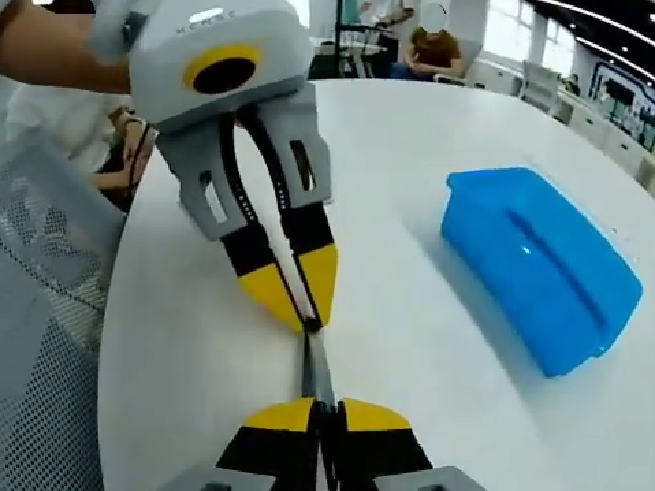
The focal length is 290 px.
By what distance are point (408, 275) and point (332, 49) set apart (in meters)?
2.19

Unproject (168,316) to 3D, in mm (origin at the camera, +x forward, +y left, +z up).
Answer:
(171, 107, -47)

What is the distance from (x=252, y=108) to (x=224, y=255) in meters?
0.12

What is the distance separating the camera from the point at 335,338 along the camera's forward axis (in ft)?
0.54

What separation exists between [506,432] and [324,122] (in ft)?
1.42

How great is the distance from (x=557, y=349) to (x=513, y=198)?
0.562 feet

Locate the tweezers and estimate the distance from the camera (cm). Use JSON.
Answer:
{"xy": [315, 374], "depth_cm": 13.7}

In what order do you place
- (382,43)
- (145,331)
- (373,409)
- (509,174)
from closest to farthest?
(373,409), (145,331), (509,174), (382,43)

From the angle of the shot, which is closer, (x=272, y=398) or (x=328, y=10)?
(x=272, y=398)

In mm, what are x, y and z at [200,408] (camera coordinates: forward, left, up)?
(129, 70, -89)

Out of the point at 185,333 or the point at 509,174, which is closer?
the point at 185,333

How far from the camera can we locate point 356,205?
25.8cm

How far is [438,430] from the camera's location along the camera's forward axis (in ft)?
0.41

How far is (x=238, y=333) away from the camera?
0.17 meters

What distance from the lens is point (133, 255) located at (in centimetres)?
21.1

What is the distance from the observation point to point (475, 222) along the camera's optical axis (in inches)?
7.60

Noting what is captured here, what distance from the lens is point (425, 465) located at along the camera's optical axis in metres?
0.05

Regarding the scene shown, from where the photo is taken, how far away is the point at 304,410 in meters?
0.09
